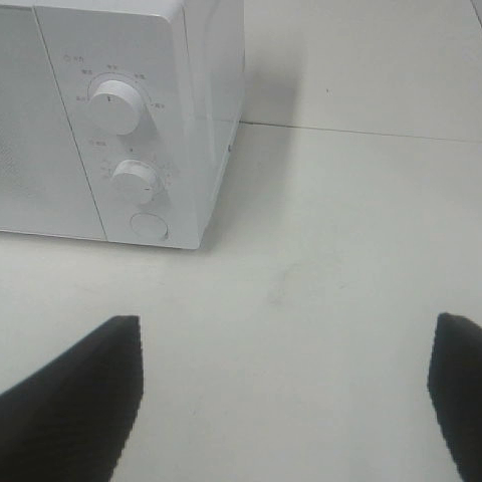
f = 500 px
**Question:** What does the round door button at (150, 226) measure across, in m? Answer in JSON.
**Answer:** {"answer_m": 0.033}

**Question:** I'm wondering how far the round door button at (150, 226) is from the timer knob at (116, 105). Use m. Answer in JSON.
**Answer:** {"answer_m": 0.137}

